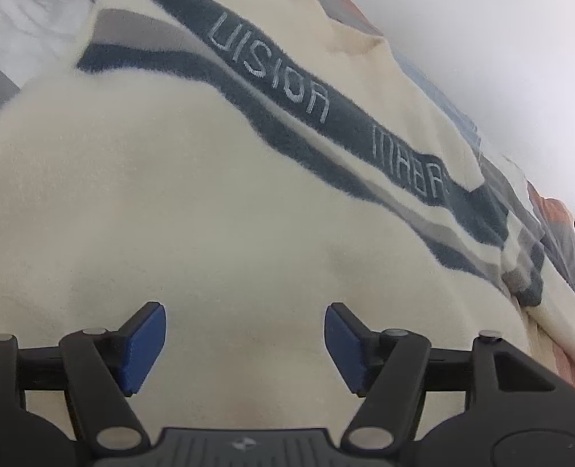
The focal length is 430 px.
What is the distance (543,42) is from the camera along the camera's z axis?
1042 millimetres

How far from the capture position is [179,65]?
10.20 inches

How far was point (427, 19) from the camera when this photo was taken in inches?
43.54

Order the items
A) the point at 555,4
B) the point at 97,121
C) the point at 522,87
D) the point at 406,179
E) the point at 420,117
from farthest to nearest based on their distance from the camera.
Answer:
1. the point at 522,87
2. the point at 555,4
3. the point at 420,117
4. the point at 406,179
5. the point at 97,121

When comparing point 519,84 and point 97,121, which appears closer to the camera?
point 97,121

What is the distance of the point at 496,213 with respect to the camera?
565 millimetres

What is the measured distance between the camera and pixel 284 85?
1.181ft

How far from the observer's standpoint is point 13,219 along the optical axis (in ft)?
0.537

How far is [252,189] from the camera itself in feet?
0.824

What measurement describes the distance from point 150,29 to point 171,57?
3.1 cm

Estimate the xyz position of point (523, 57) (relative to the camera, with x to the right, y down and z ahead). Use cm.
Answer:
(72.4, -51.7, 109.4)

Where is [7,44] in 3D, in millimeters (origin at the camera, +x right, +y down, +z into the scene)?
(-182, -125, 222)

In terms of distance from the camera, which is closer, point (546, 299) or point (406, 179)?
point (406, 179)

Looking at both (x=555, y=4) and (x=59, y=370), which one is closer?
(x=59, y=370)

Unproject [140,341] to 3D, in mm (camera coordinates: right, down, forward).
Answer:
(-38, 29, 109)

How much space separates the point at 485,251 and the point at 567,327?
22.3cm

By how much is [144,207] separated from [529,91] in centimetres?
132.9

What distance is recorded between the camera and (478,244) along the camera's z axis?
1.555ft

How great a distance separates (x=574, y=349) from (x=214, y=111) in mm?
611

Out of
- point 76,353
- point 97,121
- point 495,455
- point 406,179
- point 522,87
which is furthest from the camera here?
point 522,87

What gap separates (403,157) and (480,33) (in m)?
0.925

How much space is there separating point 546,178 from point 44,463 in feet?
5.240

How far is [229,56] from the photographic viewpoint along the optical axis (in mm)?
332
